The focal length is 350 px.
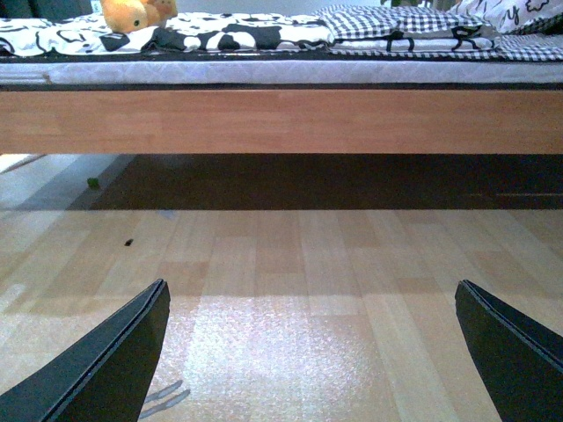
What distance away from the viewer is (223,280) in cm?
92.4

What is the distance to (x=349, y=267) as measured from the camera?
0.96 metres

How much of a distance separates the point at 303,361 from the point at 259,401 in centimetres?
12.1

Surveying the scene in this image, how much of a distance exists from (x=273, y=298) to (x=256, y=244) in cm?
21.5

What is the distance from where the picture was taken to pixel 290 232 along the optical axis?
109.1 centimetres

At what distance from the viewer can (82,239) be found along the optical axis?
3.488 feet

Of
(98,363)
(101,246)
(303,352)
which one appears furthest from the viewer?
(101,246)

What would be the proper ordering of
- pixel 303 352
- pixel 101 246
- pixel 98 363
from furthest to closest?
pixel 101 246, pixel 303 352, pixel 98 363

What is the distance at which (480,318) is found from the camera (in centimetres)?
9.1

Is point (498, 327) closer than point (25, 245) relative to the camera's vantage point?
Yes

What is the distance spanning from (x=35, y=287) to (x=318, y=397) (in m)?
0.76

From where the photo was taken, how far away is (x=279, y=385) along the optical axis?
0.66 metres

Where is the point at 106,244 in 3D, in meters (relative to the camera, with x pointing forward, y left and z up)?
(1.042, 0.526, -0.090)

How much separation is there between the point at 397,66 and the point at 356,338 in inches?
25.70

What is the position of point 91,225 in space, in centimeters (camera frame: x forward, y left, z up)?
(112.4, 61.6, -3.5)

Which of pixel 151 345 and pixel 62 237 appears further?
pixel 62 237

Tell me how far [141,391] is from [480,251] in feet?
3.62

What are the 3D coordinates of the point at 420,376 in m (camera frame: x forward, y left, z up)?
(0.665, -0.265, -0.310)

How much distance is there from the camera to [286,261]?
3.224ft

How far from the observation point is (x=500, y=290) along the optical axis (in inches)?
34.01

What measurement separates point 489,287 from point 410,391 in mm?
401

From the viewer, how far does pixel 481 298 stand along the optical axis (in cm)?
9.2
